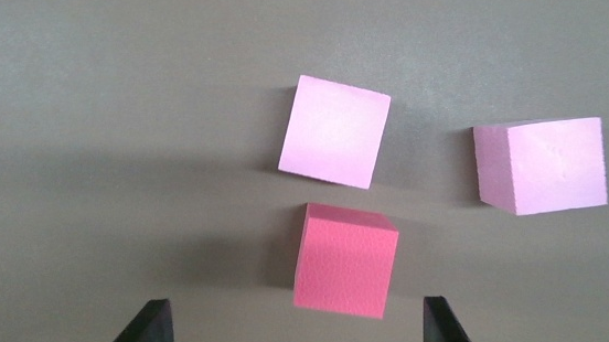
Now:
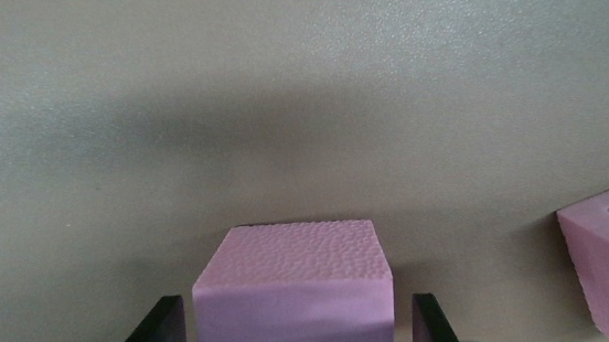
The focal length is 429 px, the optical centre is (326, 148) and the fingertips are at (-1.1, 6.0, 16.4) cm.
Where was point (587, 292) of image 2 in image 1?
[480, 182]
